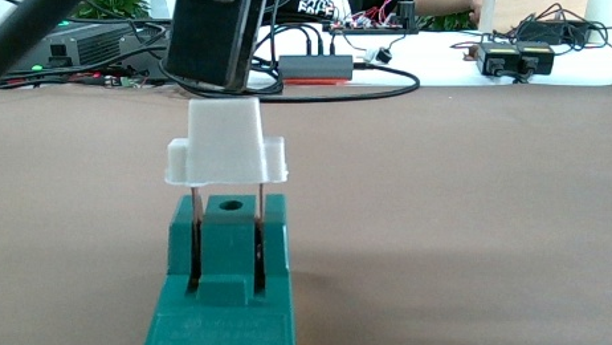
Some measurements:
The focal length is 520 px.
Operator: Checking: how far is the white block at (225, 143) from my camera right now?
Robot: 0.163 m
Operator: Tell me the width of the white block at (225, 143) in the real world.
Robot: 0.037 m
